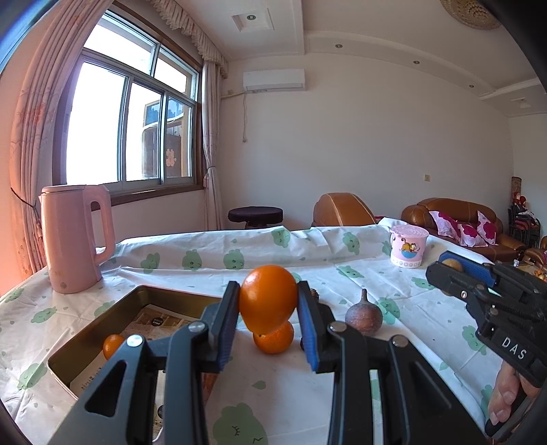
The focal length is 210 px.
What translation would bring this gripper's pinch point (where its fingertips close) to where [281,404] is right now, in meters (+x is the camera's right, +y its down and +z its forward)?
(0.013, 0.118, 0.011)

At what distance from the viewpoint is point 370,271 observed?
0.405 m

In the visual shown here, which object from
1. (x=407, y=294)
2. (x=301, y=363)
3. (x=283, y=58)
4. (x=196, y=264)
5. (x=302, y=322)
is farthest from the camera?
(x=283, y=58)

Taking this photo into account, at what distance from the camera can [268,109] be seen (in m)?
2.315

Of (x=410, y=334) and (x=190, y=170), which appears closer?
(x=410, y=334)

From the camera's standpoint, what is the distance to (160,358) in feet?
0.207

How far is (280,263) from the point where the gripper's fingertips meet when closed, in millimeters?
320

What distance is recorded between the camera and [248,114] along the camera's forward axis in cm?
236.9

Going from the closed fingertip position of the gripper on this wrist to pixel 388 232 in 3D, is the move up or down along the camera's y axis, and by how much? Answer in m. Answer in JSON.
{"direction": "up", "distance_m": 0.040}

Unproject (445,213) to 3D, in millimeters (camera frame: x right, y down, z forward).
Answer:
(2222, -255, 1900)

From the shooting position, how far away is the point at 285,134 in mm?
2371

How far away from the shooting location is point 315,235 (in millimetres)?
501

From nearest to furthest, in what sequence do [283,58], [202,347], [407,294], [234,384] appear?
[202,347] → [234,384] → [407,294] → [283,58]

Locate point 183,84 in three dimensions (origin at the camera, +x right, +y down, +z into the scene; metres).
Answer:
(-1.020, -1.799, 1.893)

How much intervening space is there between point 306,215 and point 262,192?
62.4 cm

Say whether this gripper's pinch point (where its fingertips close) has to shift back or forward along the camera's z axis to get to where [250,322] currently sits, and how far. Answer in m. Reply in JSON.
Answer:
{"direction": "back", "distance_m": 0.023}

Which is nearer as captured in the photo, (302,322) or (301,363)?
(302,322)

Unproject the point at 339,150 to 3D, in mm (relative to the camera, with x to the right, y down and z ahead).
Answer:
(885, -1021, 2313)

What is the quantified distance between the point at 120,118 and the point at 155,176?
669 millimetres

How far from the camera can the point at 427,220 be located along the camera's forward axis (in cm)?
190.5

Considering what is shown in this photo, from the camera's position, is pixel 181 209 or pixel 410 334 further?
pixel 181 209

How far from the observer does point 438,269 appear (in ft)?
0.370

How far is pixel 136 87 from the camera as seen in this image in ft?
3.731

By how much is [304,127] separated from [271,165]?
2.070ft

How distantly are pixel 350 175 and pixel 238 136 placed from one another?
1.494 m

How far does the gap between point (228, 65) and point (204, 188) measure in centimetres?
184.3

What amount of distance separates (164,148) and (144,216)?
27.19 inches
